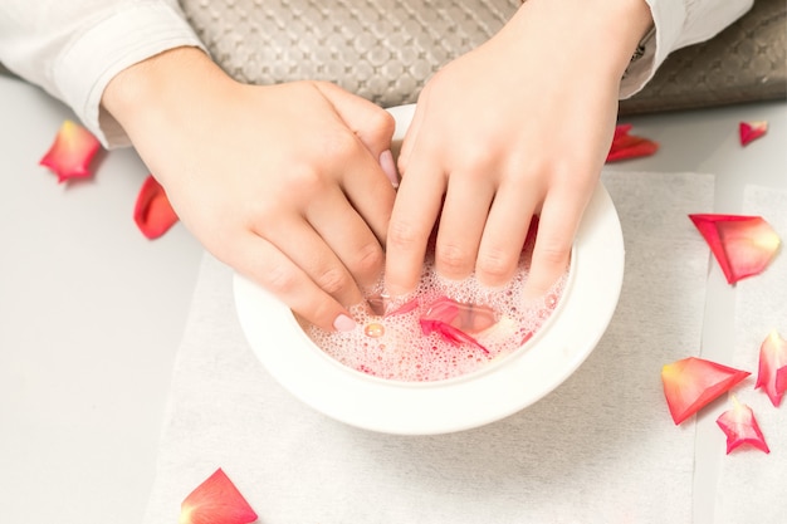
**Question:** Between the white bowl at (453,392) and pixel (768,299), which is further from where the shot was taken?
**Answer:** pixel (768,299)

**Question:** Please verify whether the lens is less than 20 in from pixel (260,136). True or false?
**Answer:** False.

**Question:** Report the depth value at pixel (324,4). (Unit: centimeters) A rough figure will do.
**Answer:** 81

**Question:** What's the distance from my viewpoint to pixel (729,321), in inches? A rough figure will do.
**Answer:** 30

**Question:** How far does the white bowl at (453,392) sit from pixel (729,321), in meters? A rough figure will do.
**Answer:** 0.20

